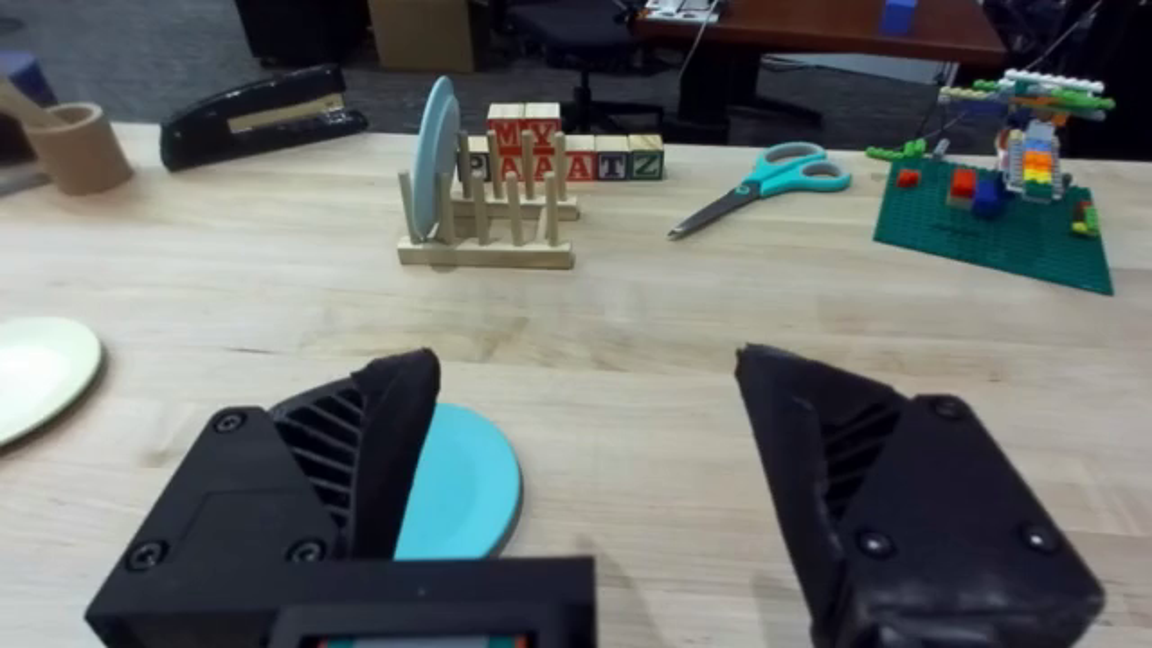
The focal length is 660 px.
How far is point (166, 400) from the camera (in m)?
0.381
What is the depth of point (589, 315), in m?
0.441
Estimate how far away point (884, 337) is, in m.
0.426
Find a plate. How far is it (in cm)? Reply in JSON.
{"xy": [441, 108], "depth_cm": 43.6}
